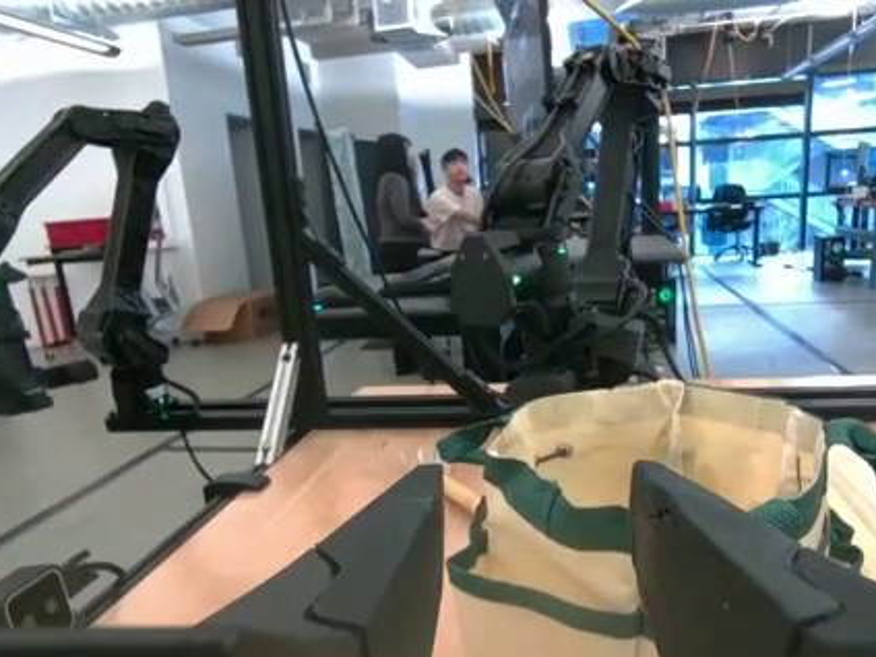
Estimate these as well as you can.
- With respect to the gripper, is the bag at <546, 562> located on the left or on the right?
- Confirmed: right.
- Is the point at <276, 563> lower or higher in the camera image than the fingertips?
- In the camera image, the point at <276, 563> appears lower than the fingertips.
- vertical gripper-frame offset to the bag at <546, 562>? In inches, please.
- That's 4 inches down, gripper frame.
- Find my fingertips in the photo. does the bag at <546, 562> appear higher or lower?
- In the photo, the bag at <546, 562> appears lower than the fingertips.
